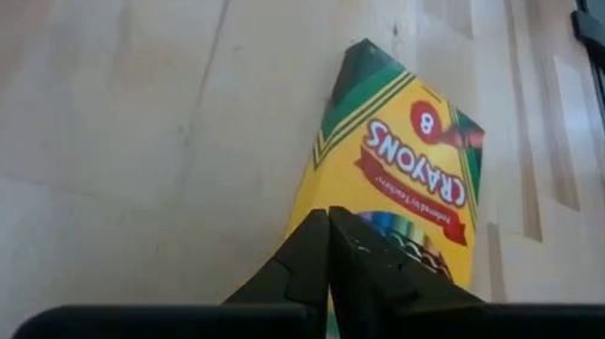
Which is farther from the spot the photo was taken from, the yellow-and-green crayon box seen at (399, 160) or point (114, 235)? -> The yellow-and-green crayon box seen at (399, 160).
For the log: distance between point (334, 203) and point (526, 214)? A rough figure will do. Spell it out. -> One hundred twenty-seven millimetres.
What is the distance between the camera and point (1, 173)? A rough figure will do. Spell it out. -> Eighty-five millimetres.
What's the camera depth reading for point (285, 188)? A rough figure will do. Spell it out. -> One hundred twenty-five millimetres.
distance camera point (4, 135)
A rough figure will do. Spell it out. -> Eighty-seven millimetres.
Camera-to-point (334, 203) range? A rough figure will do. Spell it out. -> One hundred twenty-four millimetres.
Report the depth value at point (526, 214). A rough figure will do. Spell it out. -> One hundred ninety-seven millimetres.
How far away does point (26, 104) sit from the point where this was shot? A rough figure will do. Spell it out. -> Ninety-one millimetres.
